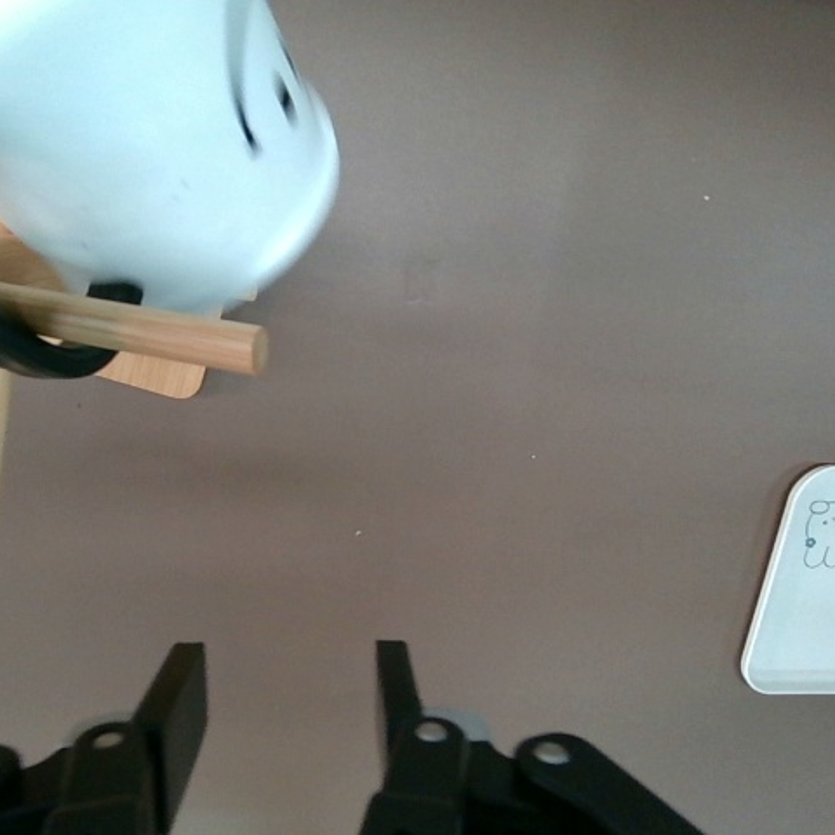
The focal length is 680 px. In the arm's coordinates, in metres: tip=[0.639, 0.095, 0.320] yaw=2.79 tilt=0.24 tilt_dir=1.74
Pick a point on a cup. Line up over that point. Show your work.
Cup: at (146, 148)
Where the gripper would land: (262, 382)
Gap right in the image ≈ -0.023 m
Gap up in the image ≈ 0.121 m
Image right, in the arm's axes = (cos(yaw), sin(yaw)) = (cos(2.79), sin(2.79)) = (-0.939, 0.344)
Image up, in the arm's axes = (-sin(yaw), cos(yaw)) = (-0.344, -0.939)
Move = gap right * image right + gap up * image up = -0.023 * (-0.939, 0.344) + 0.121 * (-0.344, -0.939) = (-0.020, -0.122) m
New position = tip + move = (0.639, 0.095) + (-0.020, -0.122) = (0.619, -0.027) m
Length of the move = sqrt((-0.020)^2 + (-0.122)^2) = 0.124 m
Already lined up (within 0.02 m)? 0.124 >= 0.02, so no
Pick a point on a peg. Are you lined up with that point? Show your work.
Peg: at (166, 334)
Where the gripper would land: (262, 382)
Gap right in the image ≈ -0.022 m
Gap up in the image ≈ 0.084 m
Image right, in the arm's axes = (cos(yaw), sin(yaw)) = (cos(2.79), sin(2.79)) = (-0.939, 0.344)
Image up, in the arm's axes = (-sin(yaw), cos(yaw)) = (-0.344, -0.939)
Move = gap right * image right + gap up * image up = -0.022 * (-0.939, 0.344) + 0.084 * (-0.344, -0.939) = (-0.008, -0.086) m
New position = tip + move = (0.639, 0.095) + (-0.008, -0.086) = (0.631, 0.009) m
Length of the move = sqrt((-0.008)^2 + (-0.086)^2) = 0.086 m
Lined up (within 0.02 m)? 0.086 >= 0.02, so no
